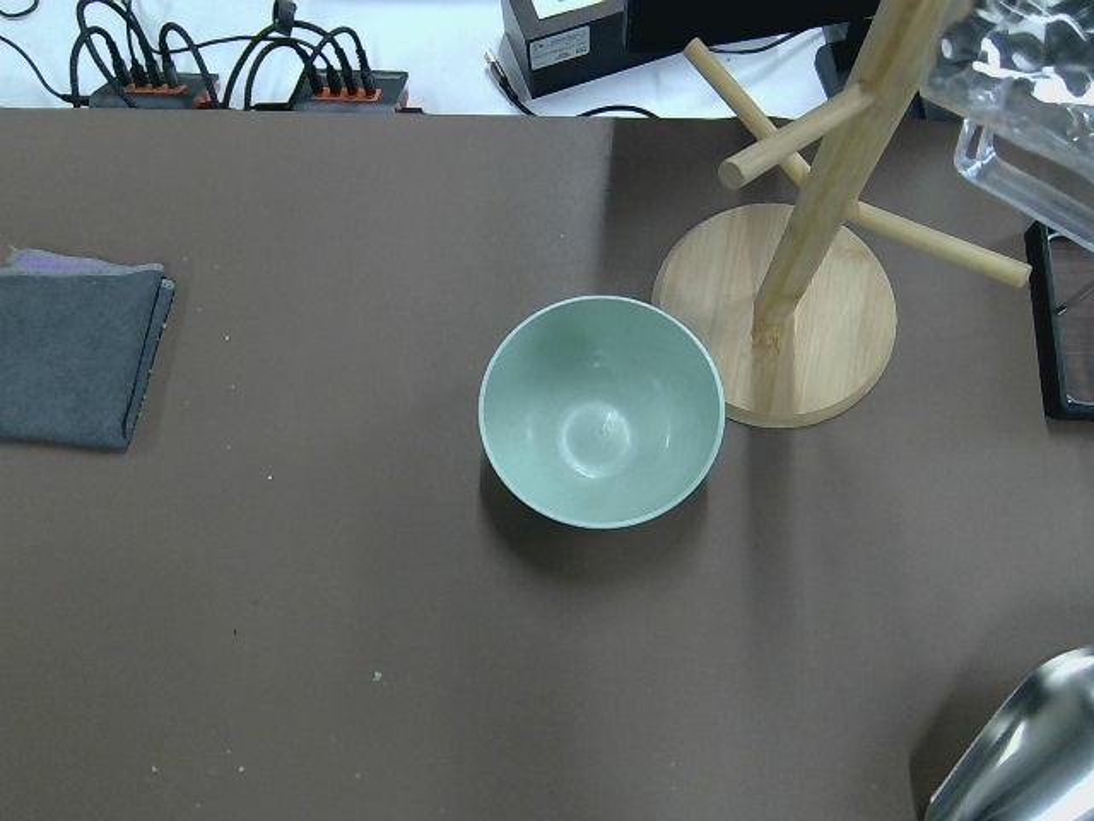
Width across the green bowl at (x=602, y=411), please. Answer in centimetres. Side to side, the width of the green bowl at (x=602, y=411) is about 13.3 cm.
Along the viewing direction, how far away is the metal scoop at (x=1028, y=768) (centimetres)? Measured from the camera, the metal scoop at (x=1028, y=768) is 40.1 cm away.
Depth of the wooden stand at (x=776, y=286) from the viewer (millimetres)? Looking through the camera, the wooden stand at (x=776, y=286) is about 445 mm away.
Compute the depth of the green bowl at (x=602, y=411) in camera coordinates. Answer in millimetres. The z-distance from the camera to the green bowl at (x=602, y=411) is 480 mm.
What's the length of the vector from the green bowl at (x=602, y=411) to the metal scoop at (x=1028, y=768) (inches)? The 3D distance between the green bowl at (x=602, y=411) and the metal scoop at (x=1028, y=768) comes to 11.4 in.
